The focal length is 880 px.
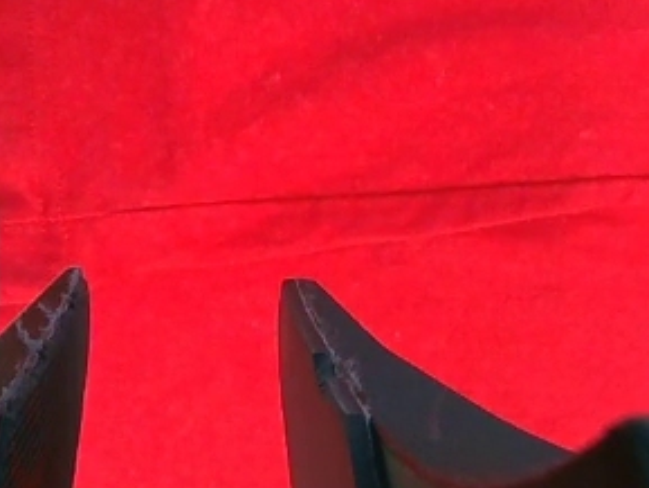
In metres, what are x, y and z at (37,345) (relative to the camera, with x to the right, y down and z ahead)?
(-0.035, 0.012, 0.106)

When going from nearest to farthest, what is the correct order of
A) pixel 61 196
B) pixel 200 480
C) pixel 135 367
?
pixel 61 196 → pixel 135 367 → pixel 200 480

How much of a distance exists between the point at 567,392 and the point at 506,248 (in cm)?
6.0

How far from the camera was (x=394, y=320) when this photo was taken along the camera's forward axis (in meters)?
0.283

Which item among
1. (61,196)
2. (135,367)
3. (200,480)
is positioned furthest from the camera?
(200,480)

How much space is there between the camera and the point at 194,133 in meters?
0.243

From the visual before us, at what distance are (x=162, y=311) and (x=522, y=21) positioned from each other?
134 millimetres

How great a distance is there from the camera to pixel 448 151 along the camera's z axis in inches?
10.52

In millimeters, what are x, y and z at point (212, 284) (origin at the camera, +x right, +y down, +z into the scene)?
(-34, 12, 262)

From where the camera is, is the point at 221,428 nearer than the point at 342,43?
No

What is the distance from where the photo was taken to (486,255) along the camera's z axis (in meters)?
0.284

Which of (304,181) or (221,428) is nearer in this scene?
(304,181)

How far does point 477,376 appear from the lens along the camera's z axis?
299mm

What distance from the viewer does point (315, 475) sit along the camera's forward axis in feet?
0.352

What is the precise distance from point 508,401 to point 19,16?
198 millimetres

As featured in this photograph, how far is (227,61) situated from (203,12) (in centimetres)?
1.5

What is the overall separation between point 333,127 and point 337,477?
171mm

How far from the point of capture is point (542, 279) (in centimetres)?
29.3

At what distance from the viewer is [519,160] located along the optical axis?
275 mm

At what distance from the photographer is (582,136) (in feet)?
0.914

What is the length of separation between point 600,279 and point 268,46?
0.136 m

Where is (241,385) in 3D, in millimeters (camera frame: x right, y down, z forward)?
(-26, 44, 277)
